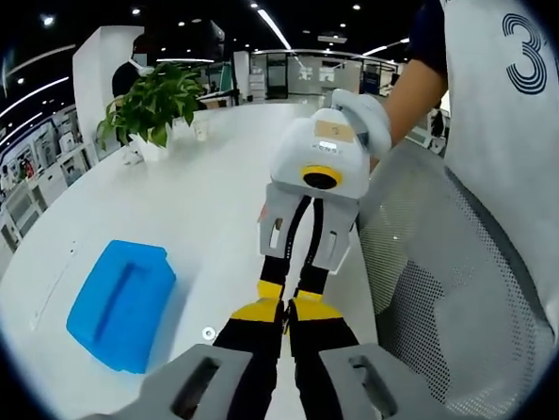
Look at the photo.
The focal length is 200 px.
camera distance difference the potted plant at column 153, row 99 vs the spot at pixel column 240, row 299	0.2 m
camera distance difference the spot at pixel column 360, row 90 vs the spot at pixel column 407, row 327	4.7 m
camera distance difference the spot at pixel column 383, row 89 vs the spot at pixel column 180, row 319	4.1 m
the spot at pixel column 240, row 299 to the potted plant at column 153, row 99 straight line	0.6 m
